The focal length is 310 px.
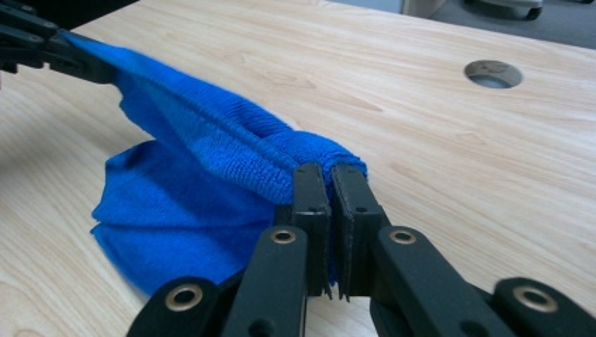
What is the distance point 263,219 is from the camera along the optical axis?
0.20 m

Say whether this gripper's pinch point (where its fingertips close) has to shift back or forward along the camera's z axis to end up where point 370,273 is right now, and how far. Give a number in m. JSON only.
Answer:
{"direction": "back", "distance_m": 0.034}

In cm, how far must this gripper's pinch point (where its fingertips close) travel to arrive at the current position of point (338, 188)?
1.9

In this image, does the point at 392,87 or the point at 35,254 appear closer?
the point at 35,254

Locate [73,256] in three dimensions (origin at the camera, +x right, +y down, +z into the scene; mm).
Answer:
(-149, 58, 202)

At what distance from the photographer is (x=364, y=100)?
11.07 inches

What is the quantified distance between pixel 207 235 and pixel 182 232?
0.060 feet

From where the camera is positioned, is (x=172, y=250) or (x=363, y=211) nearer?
(x=363, y=211)

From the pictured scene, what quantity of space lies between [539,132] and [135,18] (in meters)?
0.54

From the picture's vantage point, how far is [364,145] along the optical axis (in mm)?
244

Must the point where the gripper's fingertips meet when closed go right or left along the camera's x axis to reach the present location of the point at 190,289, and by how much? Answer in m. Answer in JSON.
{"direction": "left", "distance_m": 0.029}

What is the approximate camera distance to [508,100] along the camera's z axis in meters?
0.26

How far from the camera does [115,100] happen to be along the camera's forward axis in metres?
0.32

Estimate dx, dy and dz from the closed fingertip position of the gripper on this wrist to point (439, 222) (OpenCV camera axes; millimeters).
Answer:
(81, 26, 80)

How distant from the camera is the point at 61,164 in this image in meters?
0.26

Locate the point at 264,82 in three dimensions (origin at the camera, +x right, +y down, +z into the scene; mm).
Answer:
(-33, -91, 317)

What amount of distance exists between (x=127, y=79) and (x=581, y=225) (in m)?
0.32

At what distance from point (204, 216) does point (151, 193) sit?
53 mm

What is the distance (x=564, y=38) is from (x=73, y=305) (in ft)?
6.17

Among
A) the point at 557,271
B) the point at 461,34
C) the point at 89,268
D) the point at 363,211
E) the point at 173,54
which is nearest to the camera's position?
the point at 363,211

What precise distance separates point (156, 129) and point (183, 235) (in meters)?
0.08

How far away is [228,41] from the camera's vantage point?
1.268ft

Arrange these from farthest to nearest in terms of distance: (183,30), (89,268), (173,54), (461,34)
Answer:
(183,30) > (173,54) > (461,34) > (89,268)

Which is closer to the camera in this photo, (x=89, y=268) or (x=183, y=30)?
(x=89, y=268)

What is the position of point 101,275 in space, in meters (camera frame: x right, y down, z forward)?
(-0.123, 0.067, 0.191)

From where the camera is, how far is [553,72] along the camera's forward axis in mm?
281

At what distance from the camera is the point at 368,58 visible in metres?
0.33
